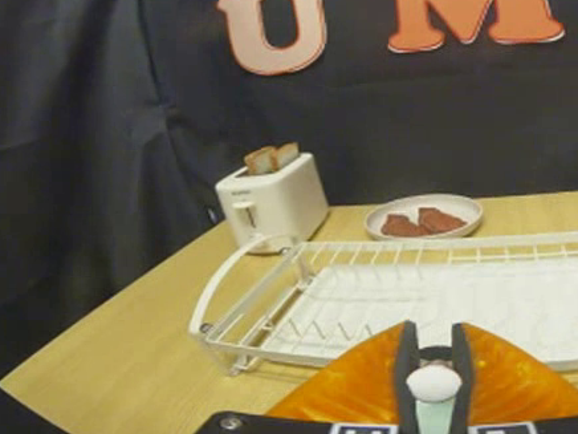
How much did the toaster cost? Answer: The photo doesn't show the toaster's price, so I can't tell.
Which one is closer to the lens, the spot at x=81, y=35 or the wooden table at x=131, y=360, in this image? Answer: The wooden table at x=131, y=360.
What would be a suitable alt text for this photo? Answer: A robot gripper's view of a wooden table holding a dish rack, a toaster with bread in it, and a plate of brown food, in front of a dark cloth backdrop.
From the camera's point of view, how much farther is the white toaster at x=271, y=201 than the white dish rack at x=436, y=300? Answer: 19.1 cm.
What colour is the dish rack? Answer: The dish rack is white.
